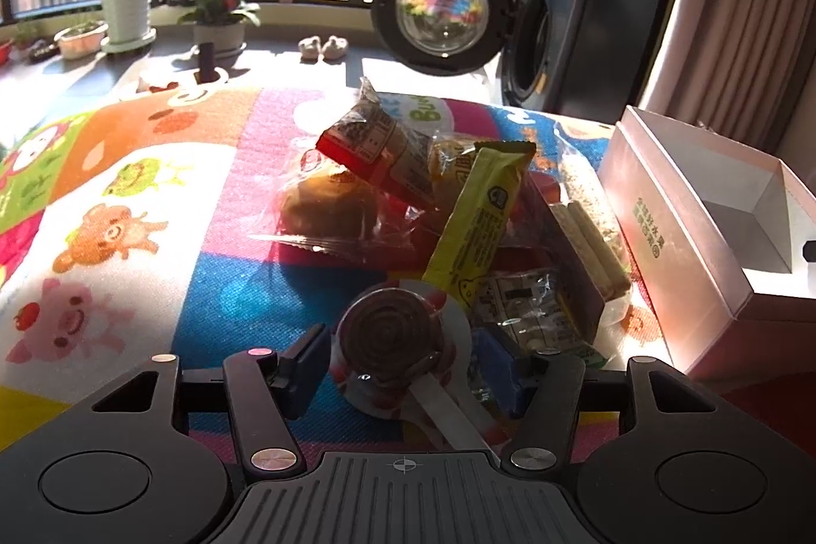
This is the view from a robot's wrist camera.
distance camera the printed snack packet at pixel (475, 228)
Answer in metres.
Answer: 0.211 m
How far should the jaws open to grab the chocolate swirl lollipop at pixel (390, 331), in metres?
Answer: 0.039 m
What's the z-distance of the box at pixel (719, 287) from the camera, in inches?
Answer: 6.3 in
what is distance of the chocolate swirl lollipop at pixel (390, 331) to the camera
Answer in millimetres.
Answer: 164 mm
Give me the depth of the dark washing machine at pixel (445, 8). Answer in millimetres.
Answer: 1424 mm
